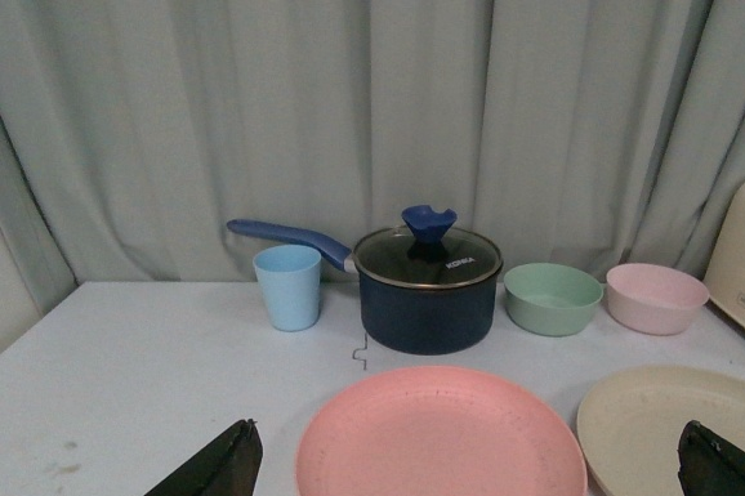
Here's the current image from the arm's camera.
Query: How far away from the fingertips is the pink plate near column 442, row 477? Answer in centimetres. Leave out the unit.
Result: 34.3
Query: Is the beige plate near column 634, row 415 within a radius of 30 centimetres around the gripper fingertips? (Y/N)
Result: N
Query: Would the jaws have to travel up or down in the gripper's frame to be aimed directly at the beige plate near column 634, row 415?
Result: down
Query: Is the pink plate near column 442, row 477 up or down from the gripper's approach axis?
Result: down
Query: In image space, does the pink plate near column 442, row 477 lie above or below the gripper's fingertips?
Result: below
